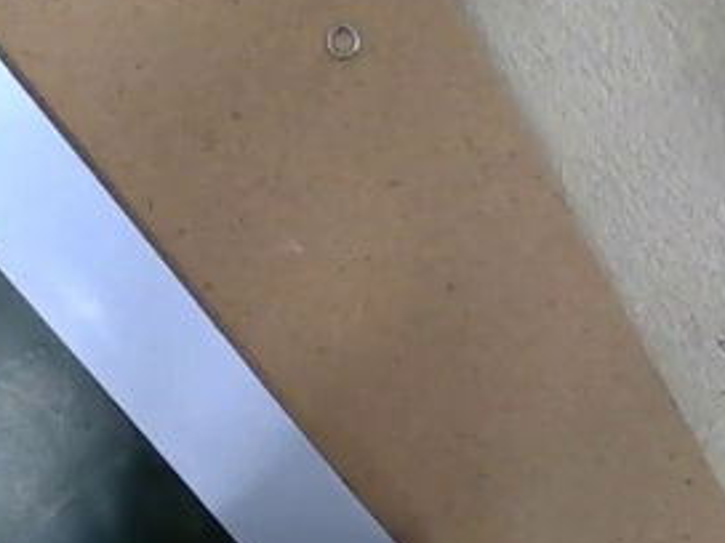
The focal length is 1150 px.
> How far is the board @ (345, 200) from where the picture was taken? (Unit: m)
~0.145 meters
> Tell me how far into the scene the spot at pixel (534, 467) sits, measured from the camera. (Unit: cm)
~15.2 centimeters
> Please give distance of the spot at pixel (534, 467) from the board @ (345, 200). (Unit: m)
~0.044 meters
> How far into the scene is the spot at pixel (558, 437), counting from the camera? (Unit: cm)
~15.2 centimeters
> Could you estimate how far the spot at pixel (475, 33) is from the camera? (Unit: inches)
~5.8 inches
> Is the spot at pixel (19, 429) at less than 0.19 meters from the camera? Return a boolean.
true
